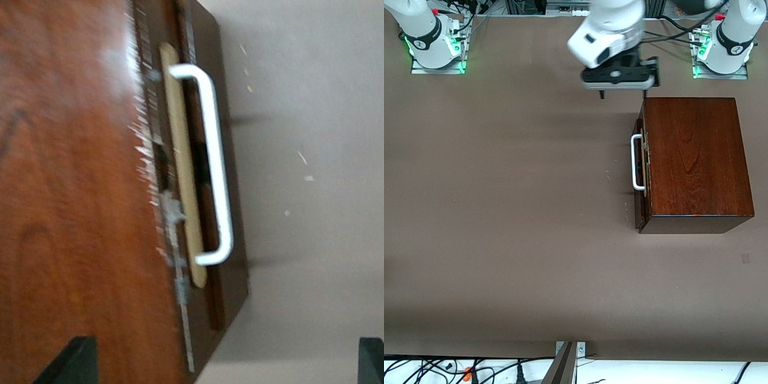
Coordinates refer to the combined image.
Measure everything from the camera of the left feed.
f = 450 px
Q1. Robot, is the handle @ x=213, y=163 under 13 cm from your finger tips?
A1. no

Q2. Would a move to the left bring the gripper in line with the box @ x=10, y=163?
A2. yes

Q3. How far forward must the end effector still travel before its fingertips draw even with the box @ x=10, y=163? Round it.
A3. 18 cm

